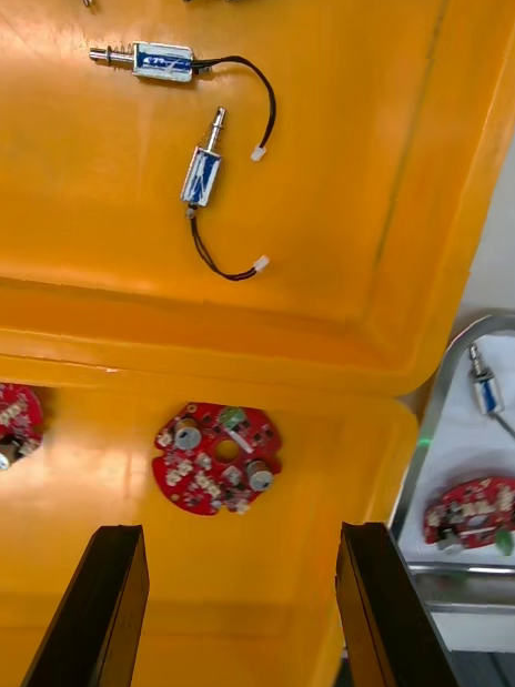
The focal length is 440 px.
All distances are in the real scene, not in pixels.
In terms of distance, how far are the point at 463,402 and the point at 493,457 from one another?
6.1 cm

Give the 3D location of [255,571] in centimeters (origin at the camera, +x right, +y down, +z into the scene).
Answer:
(-0.2, 19.0, 36.8)

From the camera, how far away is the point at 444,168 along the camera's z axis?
0.218 metres

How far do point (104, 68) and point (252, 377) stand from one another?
181mm

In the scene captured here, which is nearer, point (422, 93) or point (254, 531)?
point (422, 93)

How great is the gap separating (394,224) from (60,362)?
0.206 meters

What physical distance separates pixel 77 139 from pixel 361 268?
0.602ft

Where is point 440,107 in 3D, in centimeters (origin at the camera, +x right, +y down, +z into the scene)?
(9.6, -12.5, 22.7)

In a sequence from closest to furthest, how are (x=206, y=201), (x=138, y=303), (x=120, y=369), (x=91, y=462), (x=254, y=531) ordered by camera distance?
(x=120, y=369) < (x=206, y=201) < (x=138, y=303) < (x=91, y=462) < (x=254, y=531)

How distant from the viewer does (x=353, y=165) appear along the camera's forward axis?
10.02 inches

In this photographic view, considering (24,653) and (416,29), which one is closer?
(416,29)

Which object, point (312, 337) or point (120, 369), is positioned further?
point (312, 337)

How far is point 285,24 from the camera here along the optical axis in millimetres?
224

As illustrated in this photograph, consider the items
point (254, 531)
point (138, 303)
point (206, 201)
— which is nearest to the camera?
point (206, 201)

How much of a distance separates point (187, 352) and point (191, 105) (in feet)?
0.445

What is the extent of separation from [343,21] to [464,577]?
425 millimetres

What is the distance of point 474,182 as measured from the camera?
20.1cm

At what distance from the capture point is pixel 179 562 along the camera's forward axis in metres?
0.356

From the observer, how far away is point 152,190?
24.9 cm

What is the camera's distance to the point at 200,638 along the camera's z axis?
0.389 m

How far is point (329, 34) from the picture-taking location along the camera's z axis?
0.228 meters

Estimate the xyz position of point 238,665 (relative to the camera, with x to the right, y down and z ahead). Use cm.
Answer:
(-1.7, 27.5, 37.5)

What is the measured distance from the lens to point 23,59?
0.713 ft
